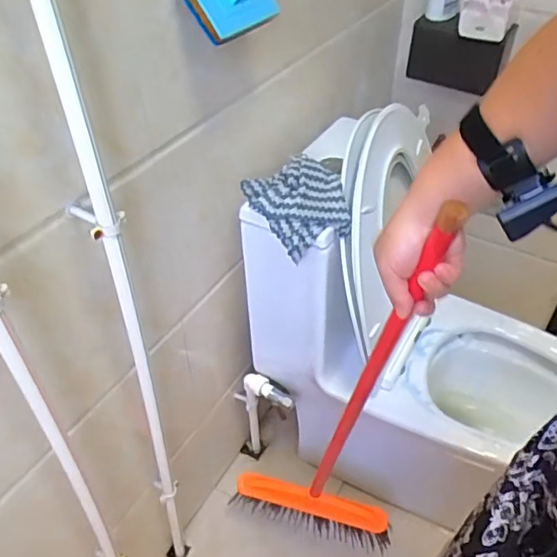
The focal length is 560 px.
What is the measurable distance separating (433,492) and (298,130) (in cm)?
86.9

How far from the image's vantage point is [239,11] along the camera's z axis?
0.698 m

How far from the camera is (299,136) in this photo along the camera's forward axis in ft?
3.588

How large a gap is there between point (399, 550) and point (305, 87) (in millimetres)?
949

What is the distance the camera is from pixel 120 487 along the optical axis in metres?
0.989

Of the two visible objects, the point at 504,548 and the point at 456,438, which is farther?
the point at 456,438

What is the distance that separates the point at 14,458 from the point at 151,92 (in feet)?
1.637

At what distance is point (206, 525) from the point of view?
4.051ft

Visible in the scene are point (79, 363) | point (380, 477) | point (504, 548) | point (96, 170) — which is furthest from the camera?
point (380, 477)

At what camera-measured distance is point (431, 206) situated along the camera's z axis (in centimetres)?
46.3

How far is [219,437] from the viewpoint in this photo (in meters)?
1.256

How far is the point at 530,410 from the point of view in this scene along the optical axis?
1.214 metres

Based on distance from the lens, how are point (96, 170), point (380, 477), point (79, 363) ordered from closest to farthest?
point (96, 170), point (79, 363), point (380, 477)

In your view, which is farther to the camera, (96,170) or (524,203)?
(96,170)

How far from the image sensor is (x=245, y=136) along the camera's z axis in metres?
0.940

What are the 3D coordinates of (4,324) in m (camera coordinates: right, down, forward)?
(-0.258, 0.044, 0.542)

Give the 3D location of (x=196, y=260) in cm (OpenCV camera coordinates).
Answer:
(-13.3, -2.9, 92.0)

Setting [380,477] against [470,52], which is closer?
[470,52]

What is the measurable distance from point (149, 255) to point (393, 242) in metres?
0.469

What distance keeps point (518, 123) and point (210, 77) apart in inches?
20.45

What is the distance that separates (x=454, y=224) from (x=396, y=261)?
0.211 feet

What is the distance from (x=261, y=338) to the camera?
1.094m

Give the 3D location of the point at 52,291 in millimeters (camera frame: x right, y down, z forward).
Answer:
(-264, 16, 669)
